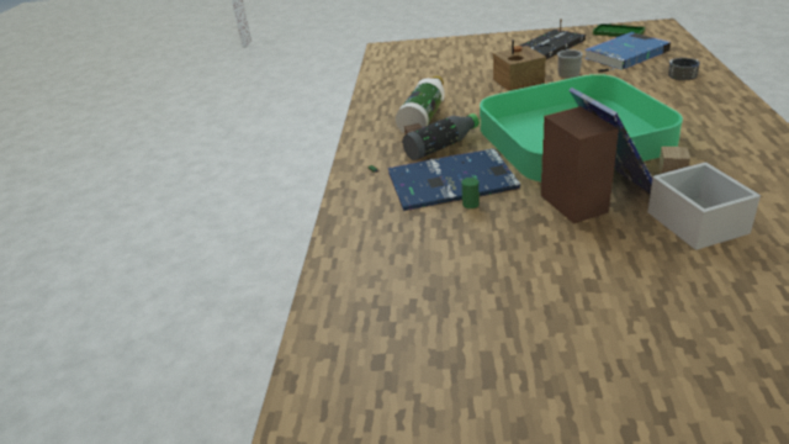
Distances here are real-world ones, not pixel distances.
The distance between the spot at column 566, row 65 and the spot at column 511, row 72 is 0.146 metres.
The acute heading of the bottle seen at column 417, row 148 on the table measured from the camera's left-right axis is 36 degrees.
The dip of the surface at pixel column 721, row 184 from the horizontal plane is 89 degrees.
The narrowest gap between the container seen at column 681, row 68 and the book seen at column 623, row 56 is 0.089 metres.
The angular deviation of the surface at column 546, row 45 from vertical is 89 degrees.
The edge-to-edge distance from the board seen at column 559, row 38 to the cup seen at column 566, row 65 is 0.084 metres.
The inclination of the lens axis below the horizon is 34 degrees.
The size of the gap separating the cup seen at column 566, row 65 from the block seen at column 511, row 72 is 0.049 metres.
